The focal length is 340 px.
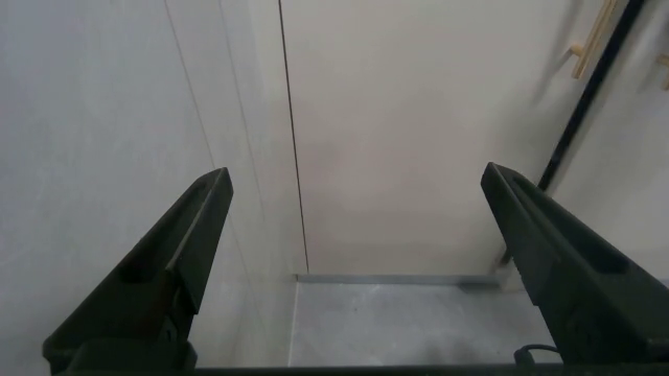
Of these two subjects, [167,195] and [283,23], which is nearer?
[167,195]

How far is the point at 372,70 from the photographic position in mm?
419

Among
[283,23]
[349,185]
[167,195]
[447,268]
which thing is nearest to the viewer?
[167,195]

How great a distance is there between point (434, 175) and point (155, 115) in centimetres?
44.0

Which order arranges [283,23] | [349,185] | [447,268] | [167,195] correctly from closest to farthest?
[167,195] → [283,23] → [349,185] → [447,268]

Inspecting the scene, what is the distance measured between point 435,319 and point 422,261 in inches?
6.36

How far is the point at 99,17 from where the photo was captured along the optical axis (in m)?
0.13

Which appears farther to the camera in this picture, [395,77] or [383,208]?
[383,208]

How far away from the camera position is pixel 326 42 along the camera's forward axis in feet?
1.29

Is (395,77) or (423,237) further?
(423,237)

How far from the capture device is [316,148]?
0.49 metres

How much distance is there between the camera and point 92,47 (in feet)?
0.42

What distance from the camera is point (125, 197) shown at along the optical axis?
150 mm

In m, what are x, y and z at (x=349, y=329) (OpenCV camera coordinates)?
(0.037, 0.302, 0.733)

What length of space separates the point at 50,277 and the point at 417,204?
1.694 feet

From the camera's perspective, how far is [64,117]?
0.381 ft

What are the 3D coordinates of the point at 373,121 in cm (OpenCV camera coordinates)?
(5.6, -9.4, 46.7)

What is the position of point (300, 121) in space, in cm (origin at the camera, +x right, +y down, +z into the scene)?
(-4.4, -9.3, 46.2)

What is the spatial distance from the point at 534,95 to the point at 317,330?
596 millimetres

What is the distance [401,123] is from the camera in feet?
1.54

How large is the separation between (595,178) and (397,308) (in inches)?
17.95

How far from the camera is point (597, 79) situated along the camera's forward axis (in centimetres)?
44.0

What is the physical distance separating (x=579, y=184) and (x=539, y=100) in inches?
7.61
